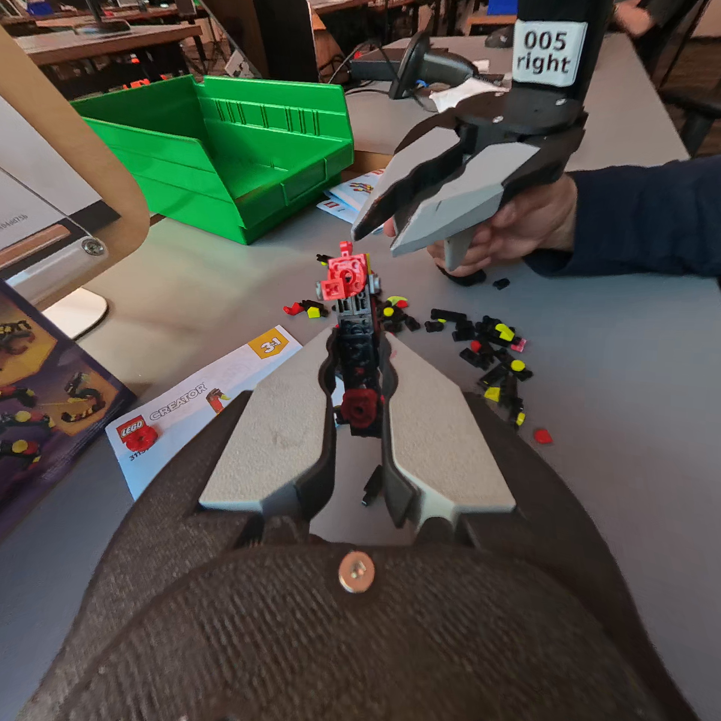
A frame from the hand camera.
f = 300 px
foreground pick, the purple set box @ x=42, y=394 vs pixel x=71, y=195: purple set box @ x=42, y=394
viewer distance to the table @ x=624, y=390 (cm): 20.0
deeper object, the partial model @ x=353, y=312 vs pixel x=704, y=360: pixel x=704, y=360
